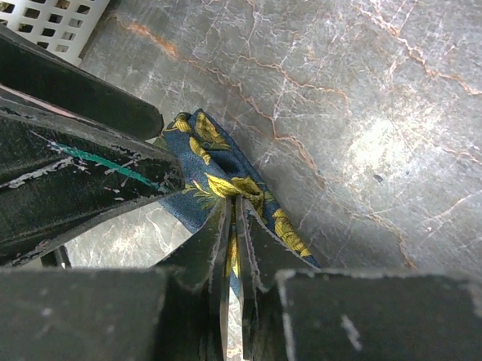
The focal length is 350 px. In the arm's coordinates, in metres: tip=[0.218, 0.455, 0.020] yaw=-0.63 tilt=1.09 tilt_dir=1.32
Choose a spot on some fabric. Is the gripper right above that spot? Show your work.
Fabric: at (221, 176)
Going straight down, the gripper lands at: (252, 204)
Gap right in the image ≈ -0.001 m
Gap up in the image ≈ 0.012 m
Image right, in the arm's axes = (cos(yaw), sin(yaw)) = (cos(-0.63), sin(-0.63)) = (0.808, -0.589)
Image up, in the arm's axes = (-sin(yaw), cos(yaw)) = (0.589, 0.808)
Move = gap right * image right + gap up * image up = -0.001 * (0.808, -0.589) + 0.012 * (0.589, 0.808) = (0.006, 0.010) m
Target = tip + move = (0.218, 0.455) + (0.006, 0.010) = (0.224, 0.465) m
Distance to move = sqrt(0.006^2 + 0.010^2) = 0.012 m
Lined up (within 0.02 m)? 0.012 < 0.02, so yes
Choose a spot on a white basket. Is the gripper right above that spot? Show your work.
White basket: at (50, 3)
Going straight down, the gripper lands at: (252, 204)
Gap right in the image ≈ -0.101 m
Gap up in the image ≈ 0.108 m
Image right, in the arm's axes = (cos(yaw), sin(yaw)) = (cos(-0.63), sin(-0.63)) = (0.808, -0.589)
Image up, in the arm's axes = (-sin(yaw), cos(yaw)) = (0.589, 0.808)
Move = gap right * image right + gap up * image up = -0.101 * (0.808, -0.589) + 0.108 * (0.589, 0.808) = (-0.018, 0.147) m
Target = tip + move = (0.218, 0.455) + (-0.018, 0.147) = (0.200, 0.602) m
Distance to move = sqrt((-0.018)^2 + 0.147^2) = 0.148 m
Lined up (within 0.02 m)? 0.148 >= 0.02, so no
